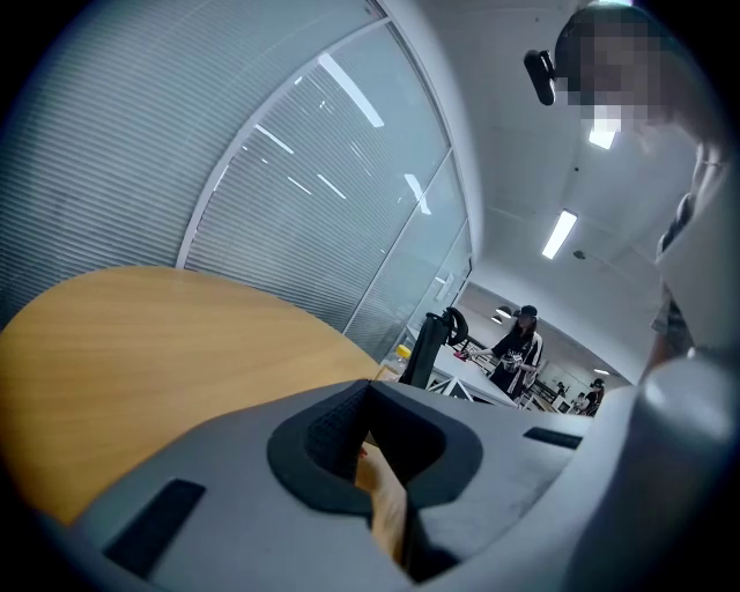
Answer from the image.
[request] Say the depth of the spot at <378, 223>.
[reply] About 1.077 metres.
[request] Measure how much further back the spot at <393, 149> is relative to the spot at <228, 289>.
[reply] About 0.295 metres.
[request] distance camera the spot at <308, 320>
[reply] About 0.726 metres.
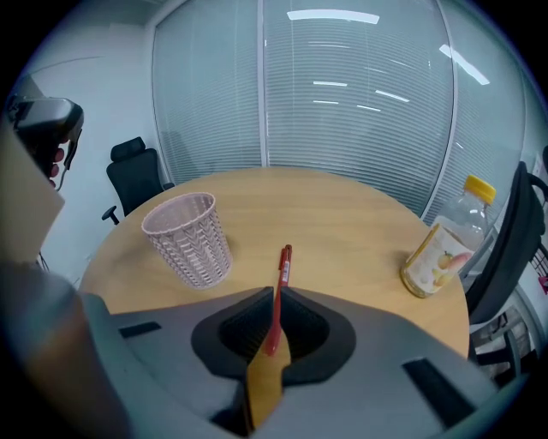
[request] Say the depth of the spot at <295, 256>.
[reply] About 0.192 metres.
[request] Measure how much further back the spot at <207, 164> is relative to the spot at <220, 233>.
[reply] About 0.735 metres.
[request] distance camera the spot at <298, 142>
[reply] About 0.643 metres.
